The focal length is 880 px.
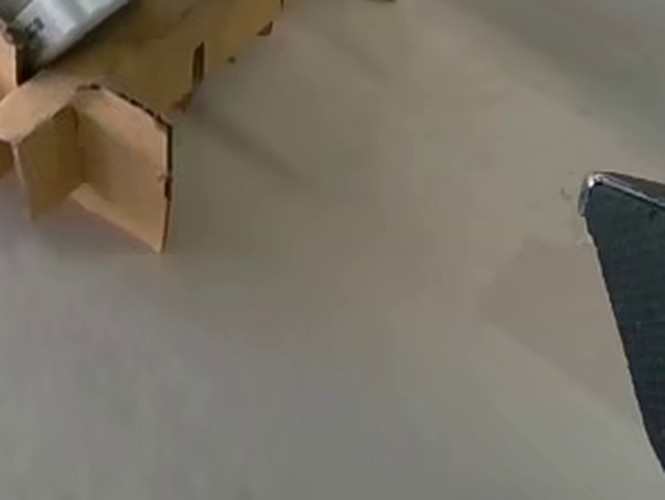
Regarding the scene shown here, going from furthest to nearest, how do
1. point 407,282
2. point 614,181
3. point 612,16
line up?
point 612,16 > point 407,282 > point 614,181

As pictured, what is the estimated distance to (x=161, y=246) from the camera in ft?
0.72

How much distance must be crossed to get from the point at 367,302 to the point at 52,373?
78mm

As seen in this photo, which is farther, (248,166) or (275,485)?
(248,166)

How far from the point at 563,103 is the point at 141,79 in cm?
13.7

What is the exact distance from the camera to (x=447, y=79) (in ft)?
0.92

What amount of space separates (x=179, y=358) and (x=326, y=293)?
42 mm

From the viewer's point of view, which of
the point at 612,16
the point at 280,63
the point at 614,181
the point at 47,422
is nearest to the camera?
the point at 614,181

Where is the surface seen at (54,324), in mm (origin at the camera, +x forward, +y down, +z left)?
(199, 17, 64)

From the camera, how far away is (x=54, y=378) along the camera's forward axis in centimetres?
19.2

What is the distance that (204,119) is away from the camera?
0.25 meters

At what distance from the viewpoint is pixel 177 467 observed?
0.19 m

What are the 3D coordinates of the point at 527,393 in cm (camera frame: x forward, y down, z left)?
(21.9, 3.3, -4.4)

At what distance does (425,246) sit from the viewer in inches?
9.43

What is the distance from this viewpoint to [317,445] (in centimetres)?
19.9

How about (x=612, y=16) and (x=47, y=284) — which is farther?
(x=612, y=16)

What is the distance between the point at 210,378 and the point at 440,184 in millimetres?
91

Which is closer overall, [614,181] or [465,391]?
[614,181]

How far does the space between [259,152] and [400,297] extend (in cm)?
5.7

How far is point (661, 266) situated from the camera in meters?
0.09

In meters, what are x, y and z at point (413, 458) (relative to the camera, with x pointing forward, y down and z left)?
(0.202, 0.045, -0.017)

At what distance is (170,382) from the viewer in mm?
198

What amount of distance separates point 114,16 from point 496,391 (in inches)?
5.15
